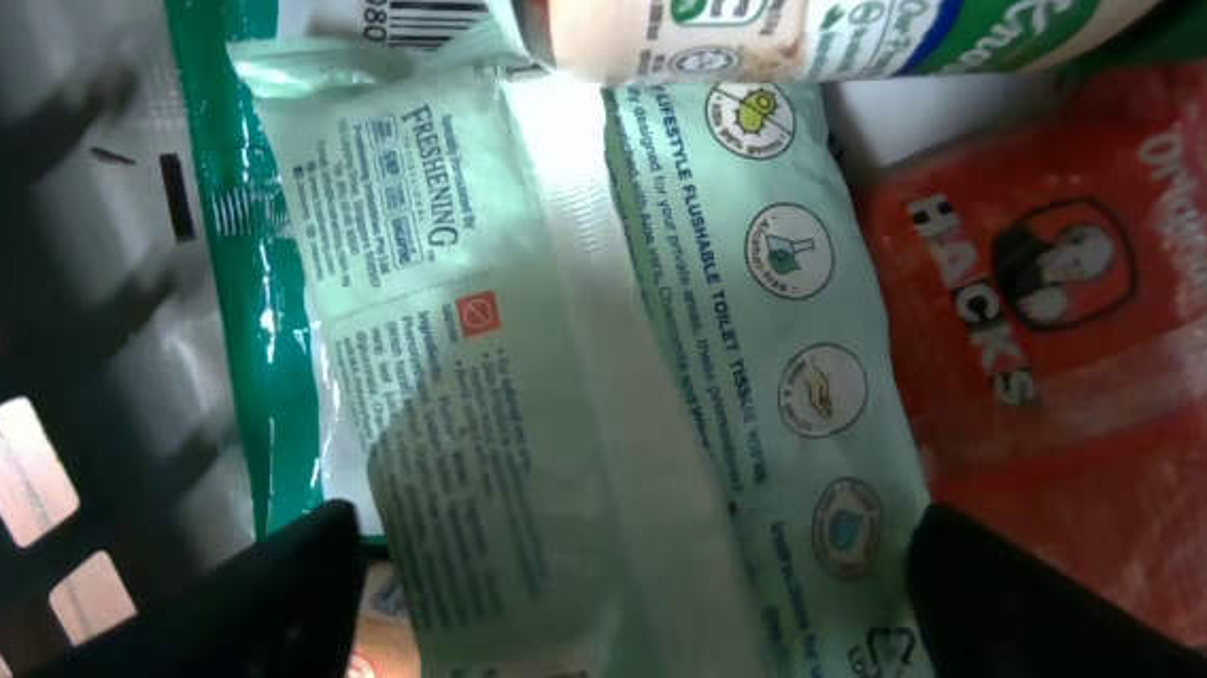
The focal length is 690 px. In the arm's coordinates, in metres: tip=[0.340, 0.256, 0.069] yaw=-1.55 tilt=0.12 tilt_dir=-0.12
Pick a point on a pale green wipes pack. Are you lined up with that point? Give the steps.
Pale green wipes pack: pixel (759, 287)
Going straight down, the gripper lands at: (623, 540)
Offset right in the picture ≈ 0.017 m
Offset up in the picture ≈ 0.037 m
Picture right, in the arm's axes = (cos(yaw), sin(yaw)) = (cos(-1.55), sin(-1.55)) = (0.021, -1.000)
Picture up, in the arm's axes = (-sin(yaw), cos(yaw)) = (1.000, 0.021)
Move = offset right × picture right + offset up × picture up = 0.017 × (0.021, -1.000) + 0.037 × (1.000, 0.021) = (0.037, -0.016) m
New position = tip + move = (0.340, 0.256) + (0.037, -0.016) = (0.377, 0.240) m
Distance to move = √(0.037² + (-0.016)²) = 0.040 m
Lined up (within 0.02 m)? 0.040 ≥ 0.02, so no
